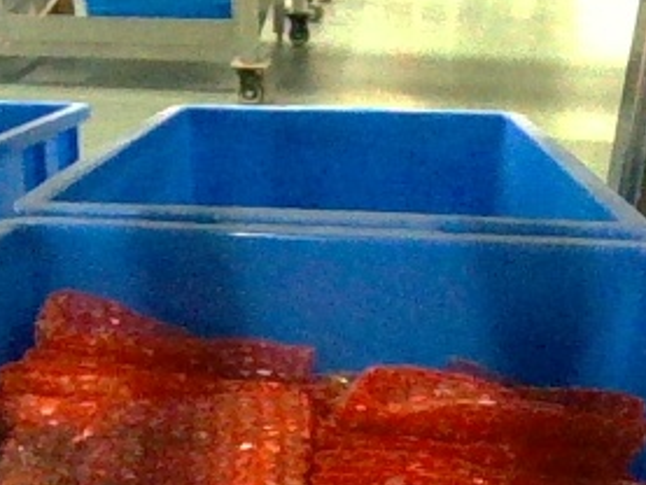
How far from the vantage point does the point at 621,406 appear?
0.416m

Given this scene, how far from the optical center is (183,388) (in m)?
0.437

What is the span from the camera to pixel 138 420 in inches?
15.87

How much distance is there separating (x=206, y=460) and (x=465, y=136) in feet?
2.111

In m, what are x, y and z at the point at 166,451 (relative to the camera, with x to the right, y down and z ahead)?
(-0.065, 0.088, 0.384)

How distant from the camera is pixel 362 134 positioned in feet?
3.157

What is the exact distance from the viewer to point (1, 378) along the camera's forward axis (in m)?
0.427

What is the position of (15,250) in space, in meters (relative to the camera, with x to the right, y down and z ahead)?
(-0.154, 0.005, 0.471)

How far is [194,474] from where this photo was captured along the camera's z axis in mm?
370

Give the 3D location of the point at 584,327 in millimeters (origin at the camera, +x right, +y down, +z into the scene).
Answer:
(137, 46, 494)

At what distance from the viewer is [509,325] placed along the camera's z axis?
1.638ft

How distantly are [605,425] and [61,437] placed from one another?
0.237 meters

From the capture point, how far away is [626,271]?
48.6 cm

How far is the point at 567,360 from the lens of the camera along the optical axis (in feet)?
1.639
